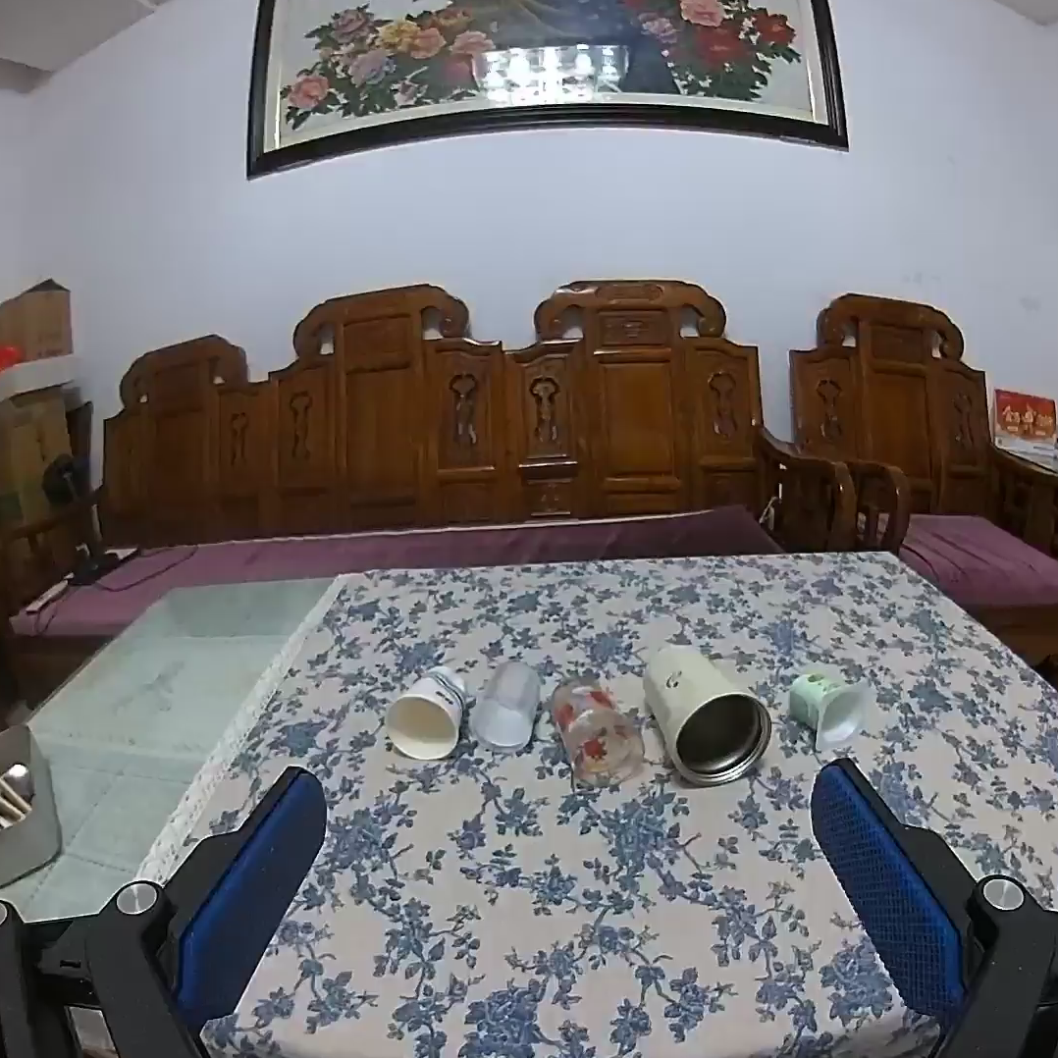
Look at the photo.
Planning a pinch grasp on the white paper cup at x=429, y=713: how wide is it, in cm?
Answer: I'd say 7.2 cm.
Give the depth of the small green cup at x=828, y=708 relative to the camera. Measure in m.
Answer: Close to 0.528 m.
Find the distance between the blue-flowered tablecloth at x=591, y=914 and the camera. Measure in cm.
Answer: It's roughly 38.7 cm from the lens.
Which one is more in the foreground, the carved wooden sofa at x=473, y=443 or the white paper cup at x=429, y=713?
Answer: The white paper cup.
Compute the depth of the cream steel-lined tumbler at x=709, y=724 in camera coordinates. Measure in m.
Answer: Depth: 0.513 m.
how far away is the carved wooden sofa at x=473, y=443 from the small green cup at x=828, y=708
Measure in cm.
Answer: About 129.1 cm apart.
